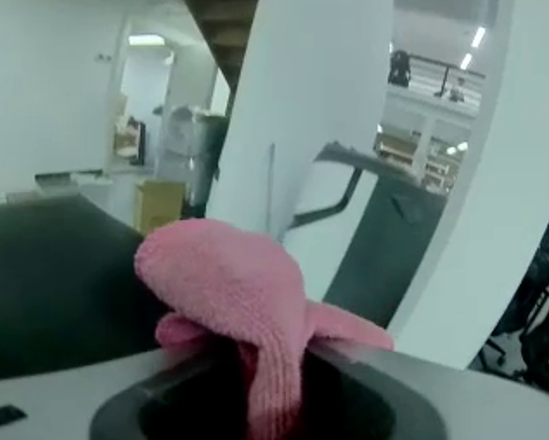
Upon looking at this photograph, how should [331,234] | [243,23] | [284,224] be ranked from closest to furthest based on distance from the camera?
[331,234]
[284,224]
[243,23]

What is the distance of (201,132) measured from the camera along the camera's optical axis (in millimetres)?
2243

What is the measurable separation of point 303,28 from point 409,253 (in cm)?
119.3

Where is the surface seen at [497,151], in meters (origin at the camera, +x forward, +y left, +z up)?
(0.501, -0.531, 0.156)

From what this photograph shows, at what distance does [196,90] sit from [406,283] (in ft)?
11.684

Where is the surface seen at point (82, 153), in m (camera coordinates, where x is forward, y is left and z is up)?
(2.895, 2.518, 0.856)

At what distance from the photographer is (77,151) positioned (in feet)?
9.262

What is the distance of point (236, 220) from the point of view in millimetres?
1305

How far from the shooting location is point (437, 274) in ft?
2.050

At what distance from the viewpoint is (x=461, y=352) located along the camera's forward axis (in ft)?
2.018

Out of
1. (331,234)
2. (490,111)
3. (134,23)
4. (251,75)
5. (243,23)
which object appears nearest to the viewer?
(490,111)

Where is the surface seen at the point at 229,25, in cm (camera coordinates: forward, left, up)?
(208.2, 41.8, 183.2)

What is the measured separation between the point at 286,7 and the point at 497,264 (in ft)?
4.013

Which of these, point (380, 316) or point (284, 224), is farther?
point (284, 224)

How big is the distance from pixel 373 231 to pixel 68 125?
350.5cm

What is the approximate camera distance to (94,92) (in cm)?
267.8

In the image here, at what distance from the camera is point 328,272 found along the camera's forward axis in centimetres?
128.9

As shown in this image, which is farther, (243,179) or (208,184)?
(208,184)

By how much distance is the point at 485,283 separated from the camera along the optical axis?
0.564m

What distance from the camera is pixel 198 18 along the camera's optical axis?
2.021 m

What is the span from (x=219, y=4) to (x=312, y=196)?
2061 mm

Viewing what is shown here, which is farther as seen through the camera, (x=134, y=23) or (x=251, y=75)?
(x=134, y=23)

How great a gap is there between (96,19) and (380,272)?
12.510 ft
